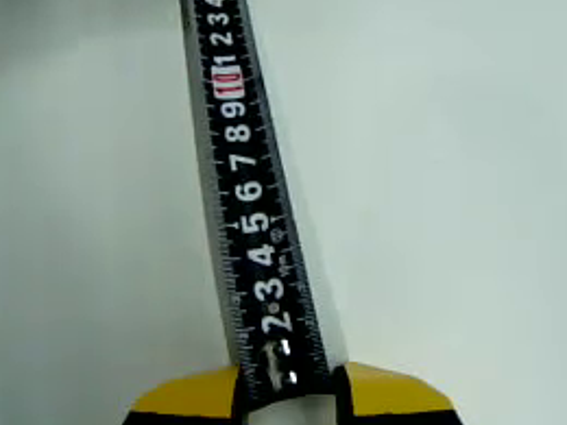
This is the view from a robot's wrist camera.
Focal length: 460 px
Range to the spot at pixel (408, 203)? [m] 0.149
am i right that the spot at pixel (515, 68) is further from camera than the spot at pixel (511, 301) yes
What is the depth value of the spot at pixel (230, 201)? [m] 0.137
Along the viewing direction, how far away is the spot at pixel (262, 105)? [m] 0.152
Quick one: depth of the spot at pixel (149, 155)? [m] 0.160
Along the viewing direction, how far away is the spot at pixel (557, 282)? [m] 0.138
